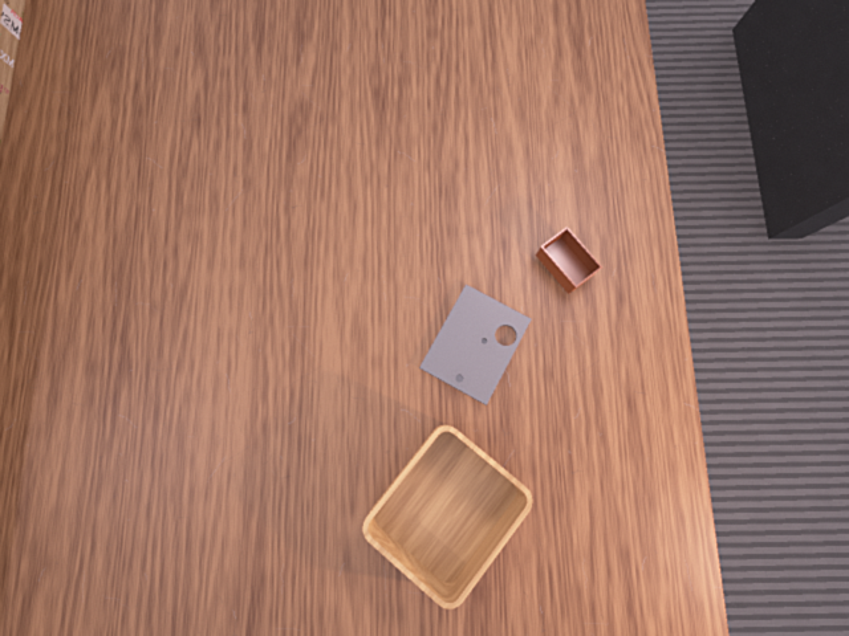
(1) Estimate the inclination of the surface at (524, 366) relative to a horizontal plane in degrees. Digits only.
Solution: 0
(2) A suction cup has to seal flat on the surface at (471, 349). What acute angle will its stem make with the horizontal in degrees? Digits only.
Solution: 90
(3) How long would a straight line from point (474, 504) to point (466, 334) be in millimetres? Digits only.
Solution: 230
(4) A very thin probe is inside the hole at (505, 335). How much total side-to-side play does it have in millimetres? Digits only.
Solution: 31
